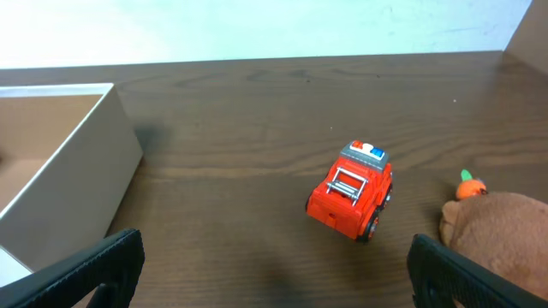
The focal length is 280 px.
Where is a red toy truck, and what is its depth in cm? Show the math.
Pixel: (348, 198)
Opposite edges: (334, 229), (378, 148)
Apparent span = √((378 - 334)² + (229 - 148)²) = 92 px
Physical span ≈ 8.3 cm
Distance = focal length × physical span / apparent span = 280 × 8.3 / 92 = 25.3 cm
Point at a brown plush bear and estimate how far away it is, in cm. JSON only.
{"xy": [493, 225], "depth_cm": 19.0}
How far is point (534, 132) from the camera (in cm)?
37.6
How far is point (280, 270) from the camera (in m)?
0.240
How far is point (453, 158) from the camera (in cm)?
34.2
